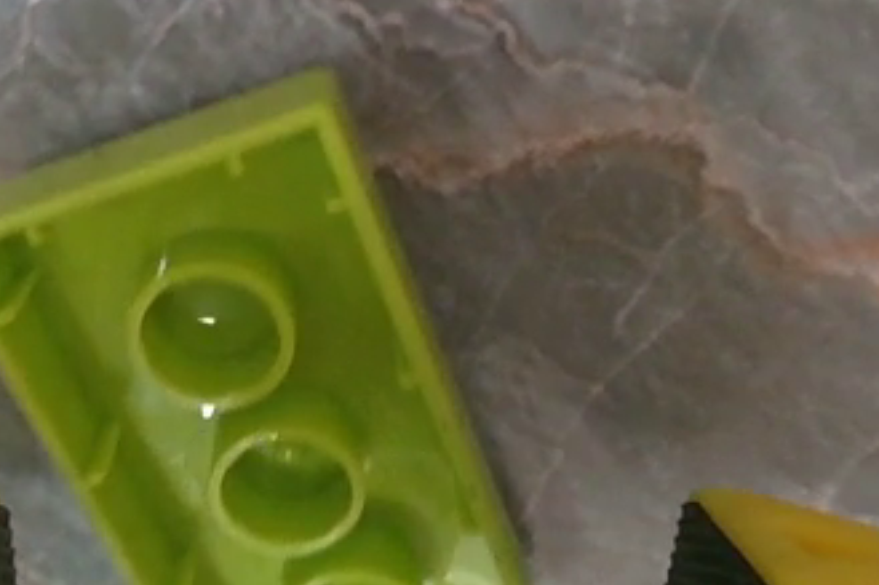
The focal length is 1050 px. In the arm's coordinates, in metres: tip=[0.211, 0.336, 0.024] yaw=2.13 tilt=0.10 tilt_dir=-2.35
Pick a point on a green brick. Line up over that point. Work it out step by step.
Green brick: at (193, 300)
Going straight down, the gripper lands at: (341, 536)
Error right in the image ≈ -0.012 m
Error up in the image ≈ 0.024 m
Image right, in the arm's axes = (cos(yaw), sin(yaw)) = (cos(2.13), sin(2.13)) = (-0.531, 0.848)
Image up, in the arm's axes = (-sin(yaw), cos(yaw)) = (-0.848, -0.531)
Move = error right * image right + error up * image up = -0.012 * (-0.531, 0.848) + 0.024 * (-0.848, -0.531) = (-0.014, -0.023) m
Goal = tip + move = (0.211, 0.336) + (-0.014, -0.023) = (0.197, 0.313) m
Length of the move = sqrt((-0.014)^2 + (-0.023)^2) = 0.027 m
Lined up already (within 0.02 m)? 0.027 >= 0.02, so no
